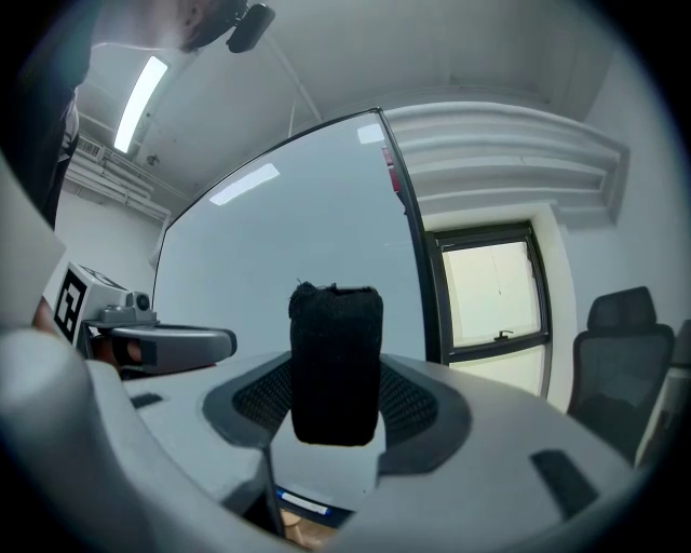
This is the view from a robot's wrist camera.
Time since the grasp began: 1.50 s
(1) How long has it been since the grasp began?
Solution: 1.50 s
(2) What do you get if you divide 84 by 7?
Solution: 84 divided by 7 is 12.
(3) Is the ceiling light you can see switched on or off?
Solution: The ceiling light is switched on.
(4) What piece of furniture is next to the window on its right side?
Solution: A dark office chair with a headrest is to the right of the window.
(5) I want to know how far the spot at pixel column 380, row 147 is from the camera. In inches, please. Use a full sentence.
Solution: The spot at pixel column 380, row 147 sits 11.2 inches from the camera.
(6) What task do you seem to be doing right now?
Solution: I seem to be holding a dark, fuzzy block up in front of a whiteboard, possibly to wipe it.
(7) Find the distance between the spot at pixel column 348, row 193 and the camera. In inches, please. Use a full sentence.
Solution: The image puts the spot at pixel column 348, row 193 at a depth of 11.2 inches.
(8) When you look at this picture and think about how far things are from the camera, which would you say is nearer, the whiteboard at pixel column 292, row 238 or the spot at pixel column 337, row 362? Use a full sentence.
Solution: Comparing how far the whiteboard at pixel column 292, row 238 and the spot at pixel column 337, row 362 are from the camera, the nearer is the spot at pixel column 337, row 362.
